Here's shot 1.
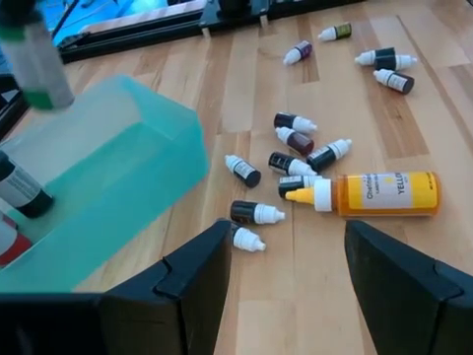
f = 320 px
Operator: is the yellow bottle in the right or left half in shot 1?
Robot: right
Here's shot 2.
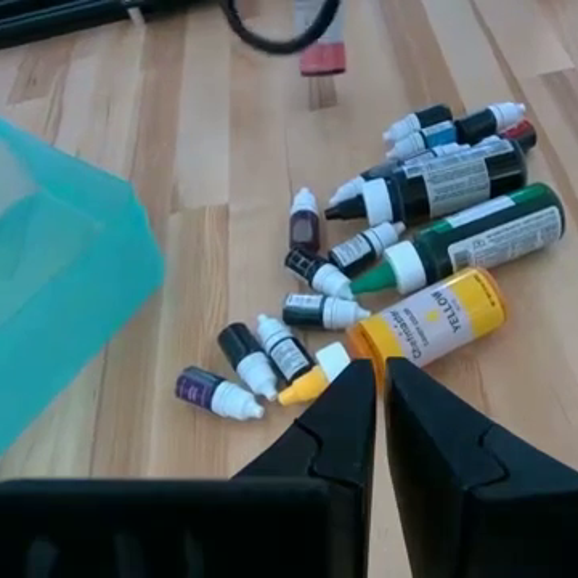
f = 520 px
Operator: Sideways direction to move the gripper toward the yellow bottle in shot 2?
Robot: right
